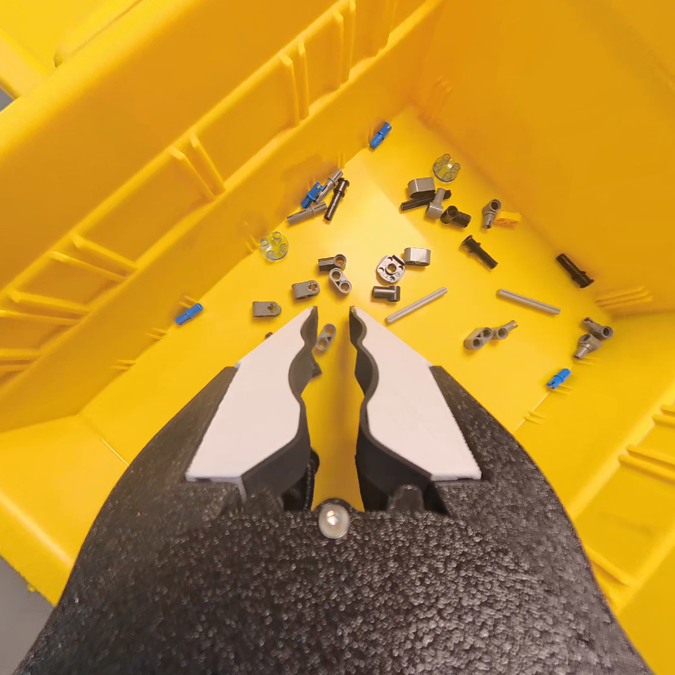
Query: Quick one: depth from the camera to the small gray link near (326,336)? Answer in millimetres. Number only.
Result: 156
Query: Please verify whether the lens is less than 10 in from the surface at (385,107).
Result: yes
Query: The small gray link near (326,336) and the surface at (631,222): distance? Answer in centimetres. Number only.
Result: 15.8
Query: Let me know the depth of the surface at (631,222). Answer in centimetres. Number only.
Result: 13.6
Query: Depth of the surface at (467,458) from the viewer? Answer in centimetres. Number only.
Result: 6.7
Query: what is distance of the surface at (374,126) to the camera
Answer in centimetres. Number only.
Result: 16.0
